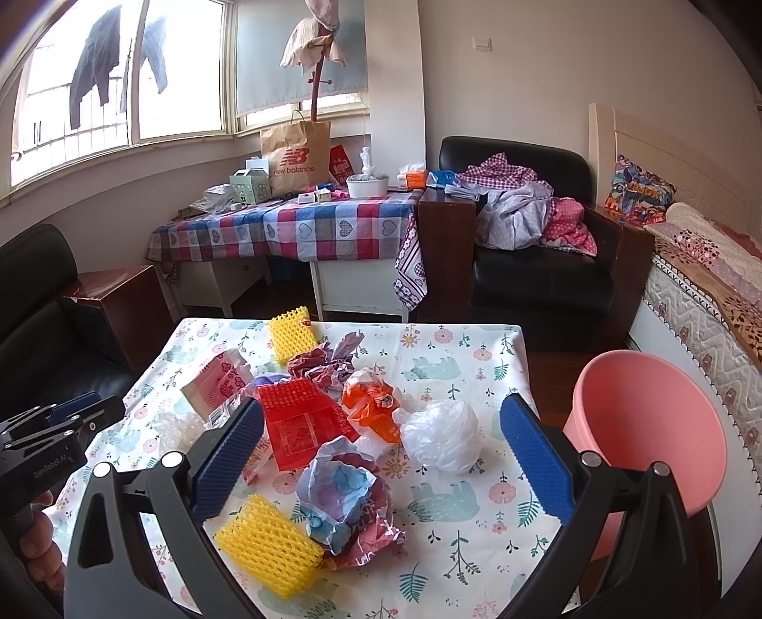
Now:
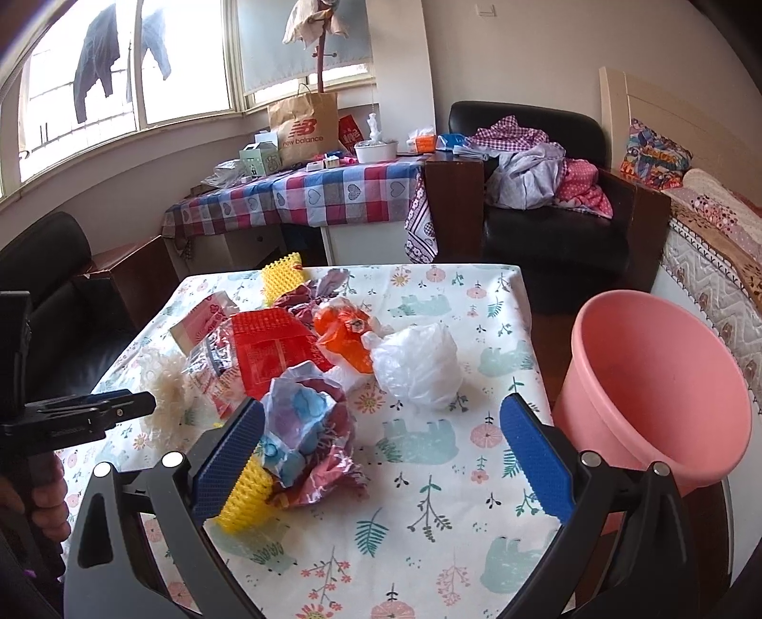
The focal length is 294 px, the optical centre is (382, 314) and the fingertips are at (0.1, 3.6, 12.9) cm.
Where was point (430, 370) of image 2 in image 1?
[457, 444]
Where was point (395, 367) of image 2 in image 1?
[426, 442]
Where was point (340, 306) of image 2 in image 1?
[369, 382]
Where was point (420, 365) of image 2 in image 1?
[449, 440]
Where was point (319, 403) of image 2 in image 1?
[358, 478]
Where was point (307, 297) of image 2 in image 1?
[322, 360]
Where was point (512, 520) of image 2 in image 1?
[529, 560]
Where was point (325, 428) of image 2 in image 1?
[367, 500]
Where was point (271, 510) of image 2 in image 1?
[319, 572]
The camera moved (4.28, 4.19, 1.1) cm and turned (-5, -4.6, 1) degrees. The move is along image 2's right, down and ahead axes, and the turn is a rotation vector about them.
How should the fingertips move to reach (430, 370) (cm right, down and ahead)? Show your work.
Match in image 1: (457, 444)
Lens distortion: too large to triangulate
Estimated depth: about 19.3 cm
Right of the camera = (x - centre x) * depth / focal length = (430 - 382) * 19.3 / 294 = 3.2 cm
Down from the camera = (y - centre y) * depth / focal length = (370 - 314) * 19.3 / 294 = 3.7 cm
From the fingertips = (right, down, depth) - fingertips = (3.2, 3.7, 19.3) - (0.1, 3.6, 12.9) = (3.1, 0.1, 6.4) cm
Between the fingers? no
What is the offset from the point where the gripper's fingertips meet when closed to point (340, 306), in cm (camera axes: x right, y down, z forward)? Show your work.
Match in image 1: (369, 382)
Lens distortion: small
Corrected for the turn = (369, 382) rotated by (5, 4.6, -1) degrees = (394, 355)
Disparity in x = 394 - 340 = 54 px
Pixels from centre = 394 - 382 = 12 px
Depth = (focal length * move right - pixels from centre * move ahead) / disparity = (294 * 4.28 - 12 * 1.1) / 54 = (1258.32 - 13.2) / 54 = 1245.12 / 54 = 23.1 cm
Right of the camera = (x - centre x) * depth / focal length = (340 - 382) * 23.1 / 294 = -3.3 cm
Down from the camera = (y - centre y) * depth / focal length = (306 - 314) * 23.1 / 294 = -0.6 cm
From the fingertips = (right, down, depth) - fingertips = (-3.3, -0.6, 23.1) - (0.1, 3.6, 12.9) = (-3.4, -4.2, 10.2) cm
Between the fingers? no
